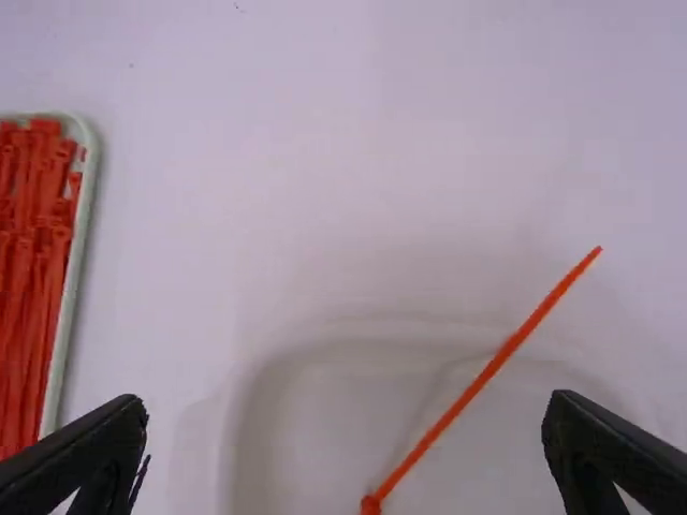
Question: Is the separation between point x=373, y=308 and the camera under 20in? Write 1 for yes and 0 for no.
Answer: 1

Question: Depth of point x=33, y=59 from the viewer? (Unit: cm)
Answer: Depth: 30.9cm.

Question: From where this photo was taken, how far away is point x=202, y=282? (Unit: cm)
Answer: Close to 25.8cm.

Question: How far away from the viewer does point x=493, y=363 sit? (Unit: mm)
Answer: It's about 219mm away.

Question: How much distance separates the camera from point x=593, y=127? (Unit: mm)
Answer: The camera is 240mm from point x=593, y=127.

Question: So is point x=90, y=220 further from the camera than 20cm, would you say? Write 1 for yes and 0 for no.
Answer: 1

